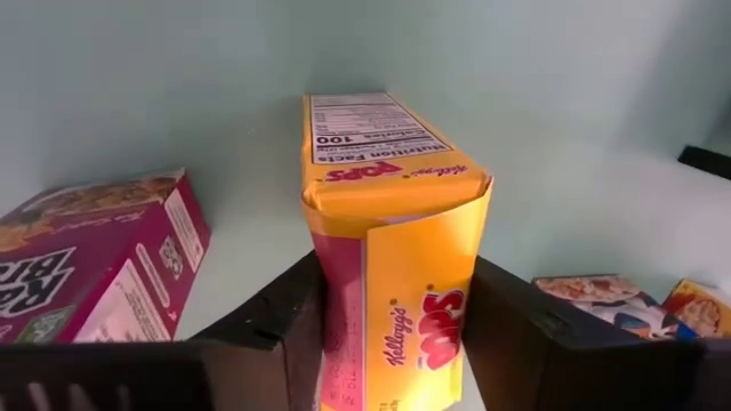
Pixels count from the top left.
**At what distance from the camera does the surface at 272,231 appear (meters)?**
approximately 0.208 meters

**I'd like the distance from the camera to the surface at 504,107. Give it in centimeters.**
approximately 19.9 centimeters

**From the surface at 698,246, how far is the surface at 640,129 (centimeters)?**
approximately 11.7 centimeters

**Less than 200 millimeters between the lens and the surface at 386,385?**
yes

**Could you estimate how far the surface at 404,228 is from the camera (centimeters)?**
approximately 7.4 centimeters

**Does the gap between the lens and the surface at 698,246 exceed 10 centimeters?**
yes

